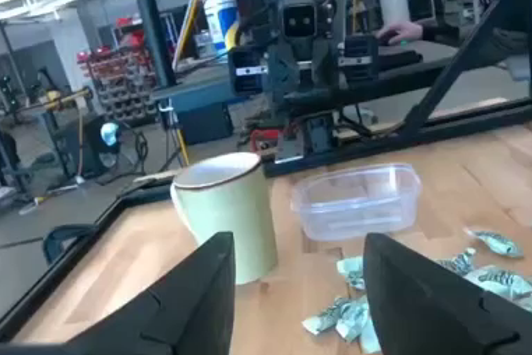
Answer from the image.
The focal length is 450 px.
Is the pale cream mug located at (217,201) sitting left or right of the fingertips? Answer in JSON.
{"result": "left"}
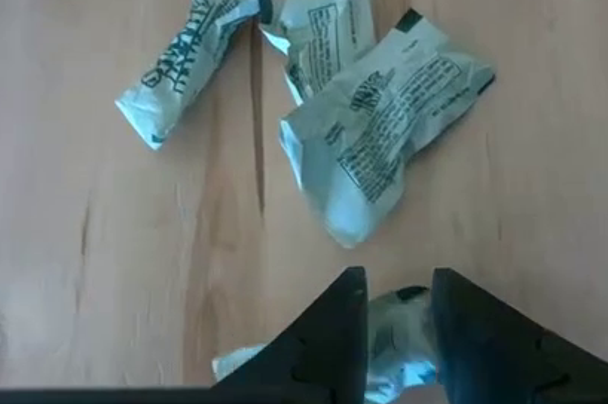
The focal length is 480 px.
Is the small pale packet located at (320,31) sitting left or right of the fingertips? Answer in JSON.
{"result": "left"}
